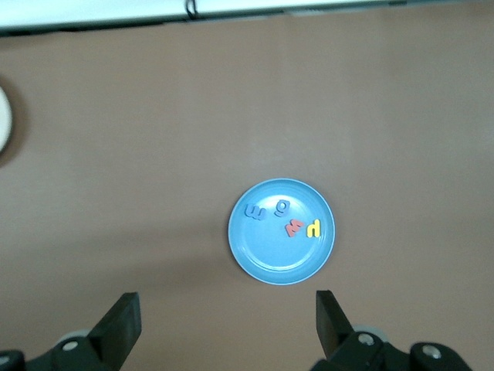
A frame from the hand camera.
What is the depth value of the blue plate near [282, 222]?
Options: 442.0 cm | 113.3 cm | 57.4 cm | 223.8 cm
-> 57.4 cm
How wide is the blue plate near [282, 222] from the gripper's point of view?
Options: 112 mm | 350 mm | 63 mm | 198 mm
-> 198 mm
